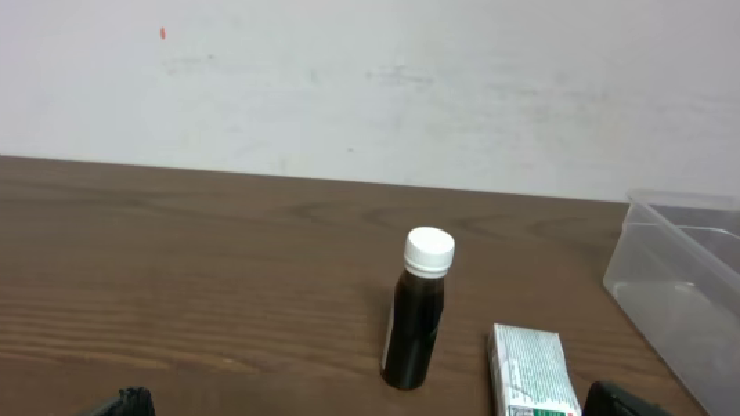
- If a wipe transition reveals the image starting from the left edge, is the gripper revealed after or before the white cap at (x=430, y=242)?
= before
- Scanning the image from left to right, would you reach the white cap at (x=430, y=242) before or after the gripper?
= after
